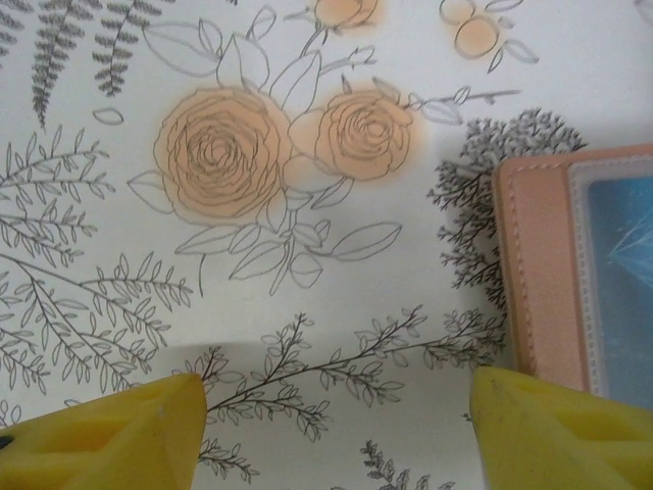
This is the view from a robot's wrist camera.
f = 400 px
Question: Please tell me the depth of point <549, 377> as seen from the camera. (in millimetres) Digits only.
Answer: 97

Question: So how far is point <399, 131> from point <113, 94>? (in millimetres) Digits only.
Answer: 85

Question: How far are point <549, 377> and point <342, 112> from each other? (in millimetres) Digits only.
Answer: 89

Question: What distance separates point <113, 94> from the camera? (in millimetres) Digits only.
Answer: 117

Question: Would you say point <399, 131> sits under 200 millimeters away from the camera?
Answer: yep

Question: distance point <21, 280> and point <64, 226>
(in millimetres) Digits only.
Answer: 20

